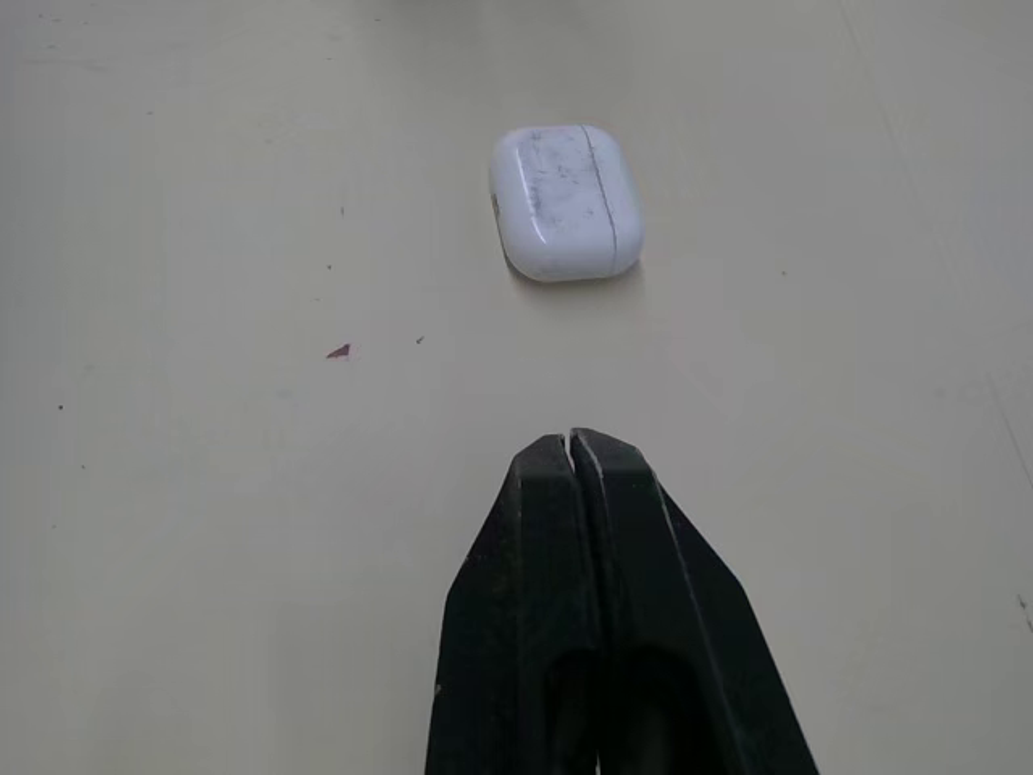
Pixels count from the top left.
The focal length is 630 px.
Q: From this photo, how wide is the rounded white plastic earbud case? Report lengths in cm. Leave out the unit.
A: 4.4
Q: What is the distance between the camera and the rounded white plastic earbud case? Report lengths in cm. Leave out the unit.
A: 18.5
